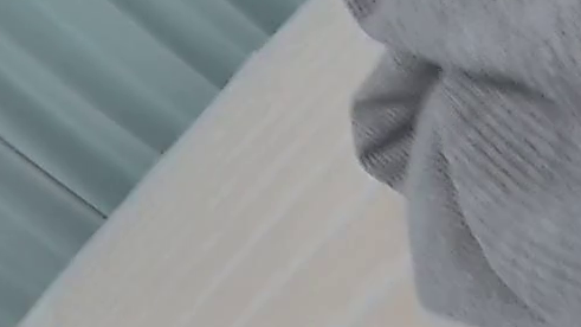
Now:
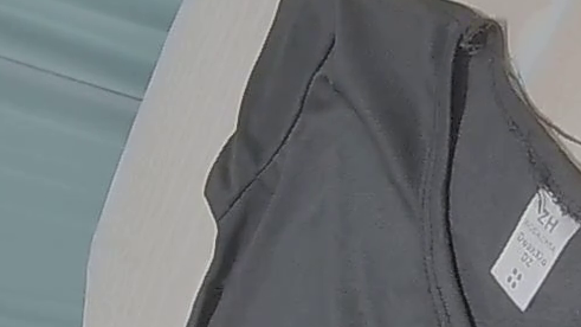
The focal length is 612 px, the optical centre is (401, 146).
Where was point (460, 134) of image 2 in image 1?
out of view
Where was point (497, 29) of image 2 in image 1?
out of view
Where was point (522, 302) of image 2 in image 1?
out of view
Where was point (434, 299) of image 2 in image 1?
out of view
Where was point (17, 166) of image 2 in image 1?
out of view
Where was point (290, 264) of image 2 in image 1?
out of view
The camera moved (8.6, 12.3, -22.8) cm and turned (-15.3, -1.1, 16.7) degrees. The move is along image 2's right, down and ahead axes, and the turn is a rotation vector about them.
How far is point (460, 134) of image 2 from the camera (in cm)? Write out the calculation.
In image 1: out of view, so can't triangulate
Estimated depth ≈ 22.7 cm
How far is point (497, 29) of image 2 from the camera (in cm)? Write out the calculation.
In image 1: out of view, so can't triangulate
Estimated depth ≈ 22.5 cm
